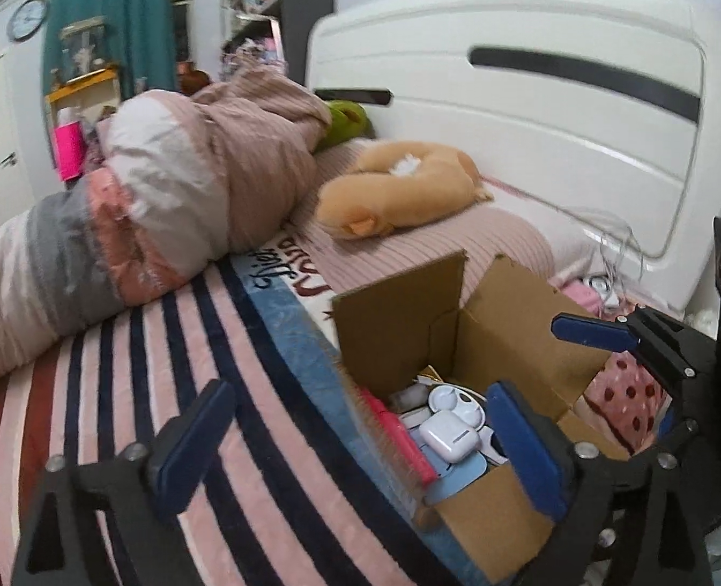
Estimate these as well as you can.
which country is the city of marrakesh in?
morocco

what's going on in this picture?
a robot gripper with blue-padded fingers is over a bed with striped bedding, a rumpled quilt, a tan plush pillow and an open box of small items.

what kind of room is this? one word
bedroom

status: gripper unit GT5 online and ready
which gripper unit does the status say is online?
the gripper unit online is GT5.

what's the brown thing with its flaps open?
it's a cardboard box.

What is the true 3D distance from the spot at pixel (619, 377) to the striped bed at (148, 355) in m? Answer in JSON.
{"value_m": 0.69}

